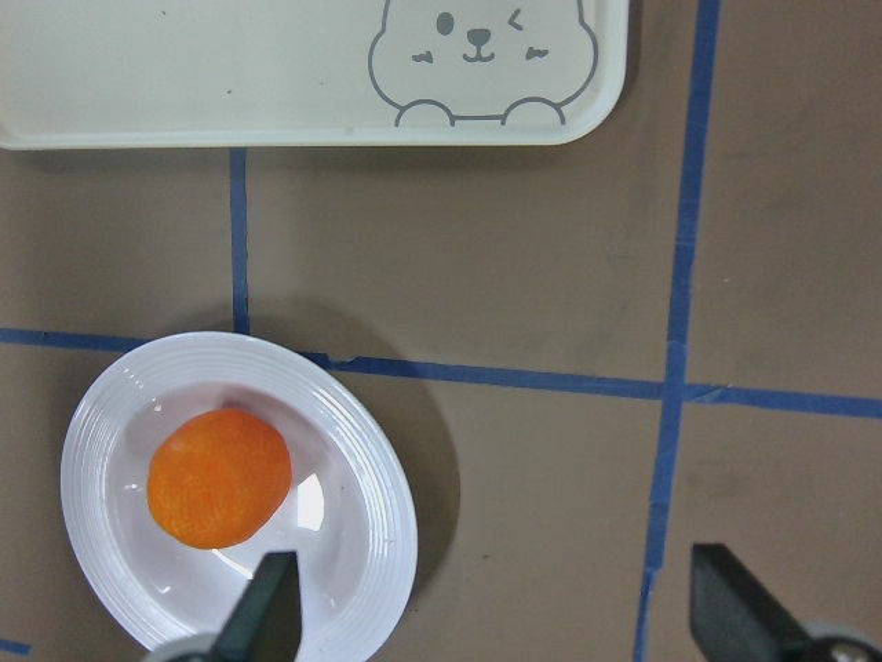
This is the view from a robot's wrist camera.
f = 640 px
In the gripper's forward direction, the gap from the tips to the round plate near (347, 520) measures 210 millimetres.
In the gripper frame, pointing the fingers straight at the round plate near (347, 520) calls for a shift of 69 millimetres to the left and 77 millimetres down.
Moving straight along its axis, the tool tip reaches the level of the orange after 162 millimetres.
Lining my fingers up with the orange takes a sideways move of 127 millimetres to the left.
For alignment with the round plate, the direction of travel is left.
